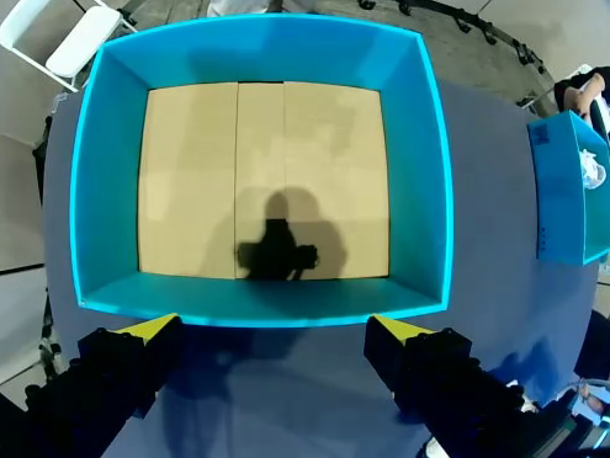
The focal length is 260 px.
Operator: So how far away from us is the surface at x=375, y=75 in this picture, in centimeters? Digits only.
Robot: 31
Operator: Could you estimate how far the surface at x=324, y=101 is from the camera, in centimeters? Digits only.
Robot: 34
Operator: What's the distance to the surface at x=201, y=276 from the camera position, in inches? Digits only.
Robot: 13
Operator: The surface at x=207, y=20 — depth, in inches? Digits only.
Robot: 7
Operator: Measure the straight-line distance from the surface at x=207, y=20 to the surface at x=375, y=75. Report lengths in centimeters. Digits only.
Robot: 23
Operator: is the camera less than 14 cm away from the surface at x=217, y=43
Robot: No
